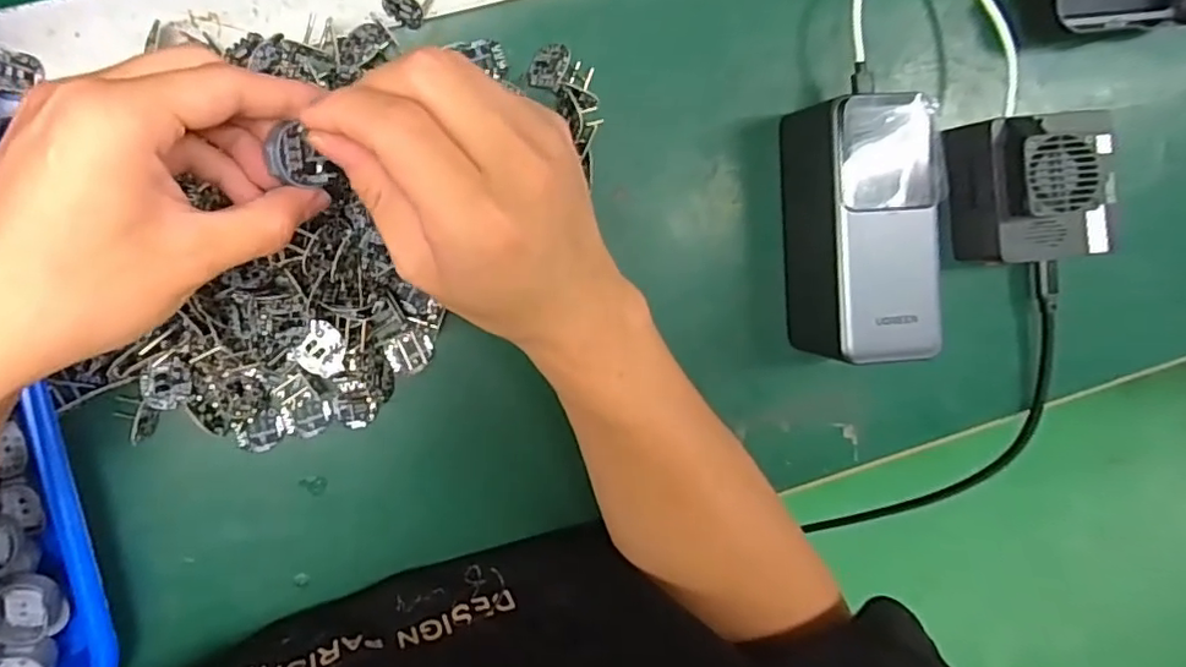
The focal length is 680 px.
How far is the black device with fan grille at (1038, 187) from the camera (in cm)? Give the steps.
Edge pixels: (946, 187), (1115, 187)
Physical size ~ 9.1 cm
Apparent size = 1115 - 946 = 169 px
Distance from the camera = focal length * physical size / apparent size = 680 * 9.1 / 169 = 36.6 cm
